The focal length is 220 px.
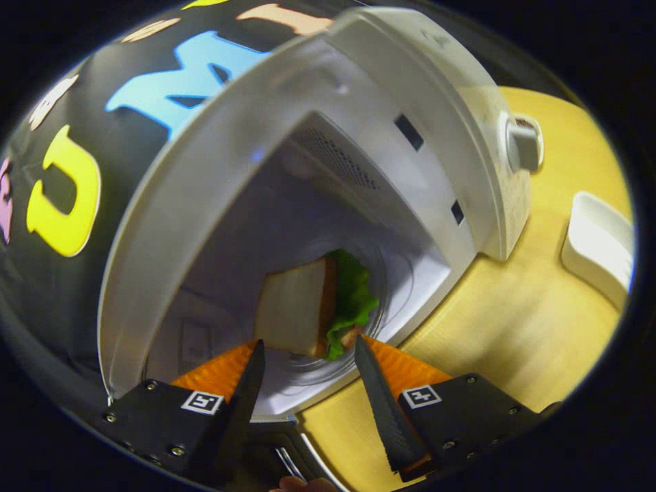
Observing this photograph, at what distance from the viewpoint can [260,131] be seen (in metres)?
0.065

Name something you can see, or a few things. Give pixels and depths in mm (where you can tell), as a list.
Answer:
- sandwich [303,307]
- white tray [596,246]
- white microwave [446,116]: 74 mm
- glass turntable [316,372]
- table [515,328]

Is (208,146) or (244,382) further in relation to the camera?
(244,382)

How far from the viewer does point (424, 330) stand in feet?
0.668

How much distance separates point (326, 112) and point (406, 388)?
0.139m

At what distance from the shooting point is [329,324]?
8.32 inches

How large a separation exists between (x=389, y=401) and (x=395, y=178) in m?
0.119

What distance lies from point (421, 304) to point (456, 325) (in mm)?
53

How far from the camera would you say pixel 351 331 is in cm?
20.7

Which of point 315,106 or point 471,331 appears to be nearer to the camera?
point 315,106

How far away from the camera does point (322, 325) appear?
0.207 meters

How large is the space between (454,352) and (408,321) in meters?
0.066

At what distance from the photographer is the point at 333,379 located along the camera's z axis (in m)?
0.196

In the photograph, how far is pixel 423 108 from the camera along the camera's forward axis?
0.076 meters

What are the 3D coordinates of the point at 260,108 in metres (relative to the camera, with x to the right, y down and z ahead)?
(-0.022, -0.055, 0.060)

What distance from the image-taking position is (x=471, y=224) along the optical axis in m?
0.152

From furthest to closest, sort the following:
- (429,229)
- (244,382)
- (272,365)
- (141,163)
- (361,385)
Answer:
1. (141,163)
2. (272,365)
3. (361,385)
4. (429,229)
5. (244,382)

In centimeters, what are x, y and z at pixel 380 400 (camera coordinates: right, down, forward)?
(2.7, 8.0, 7.6)
